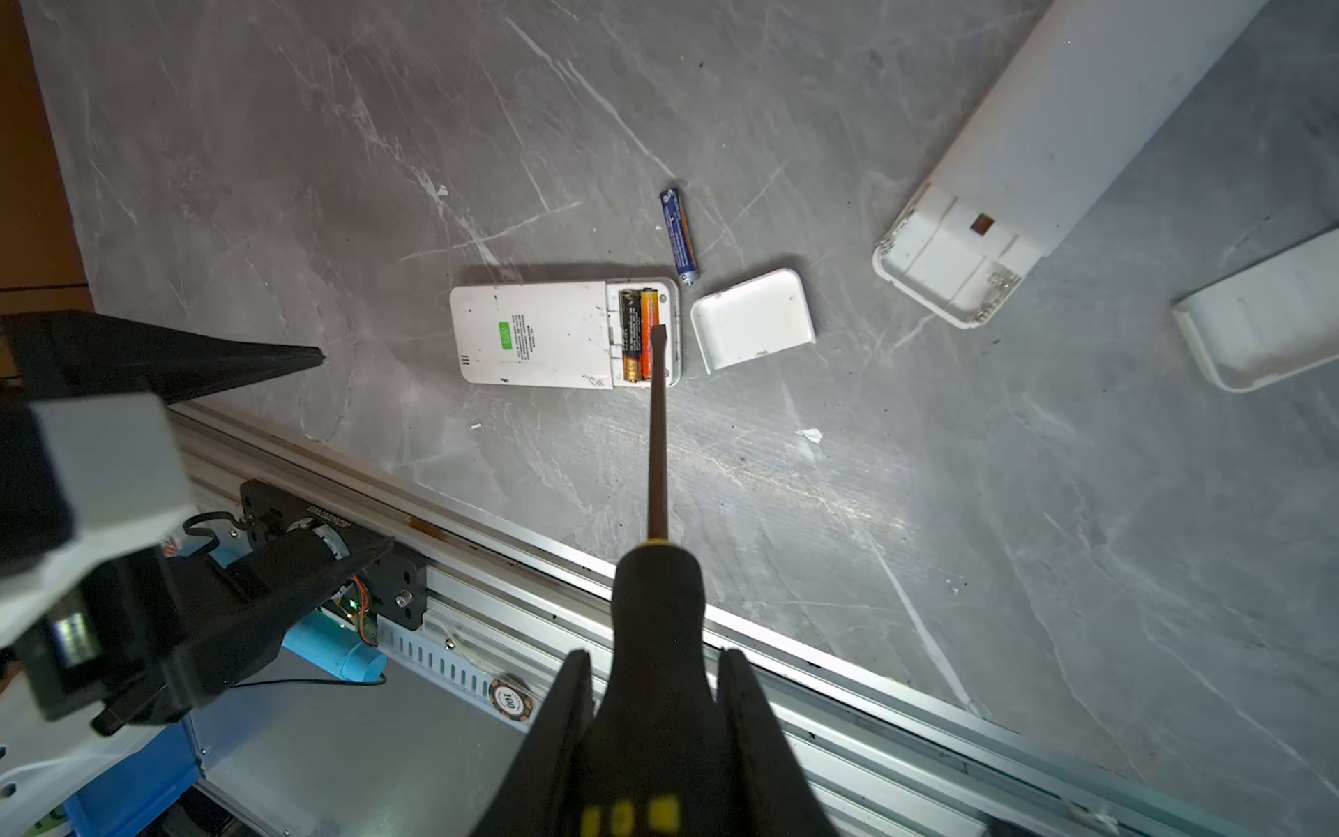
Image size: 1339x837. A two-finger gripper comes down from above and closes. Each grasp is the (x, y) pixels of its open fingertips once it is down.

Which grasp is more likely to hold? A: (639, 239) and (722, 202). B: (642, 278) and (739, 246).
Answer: A

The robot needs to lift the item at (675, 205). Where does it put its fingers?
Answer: [[655, 247], [712, 228]]

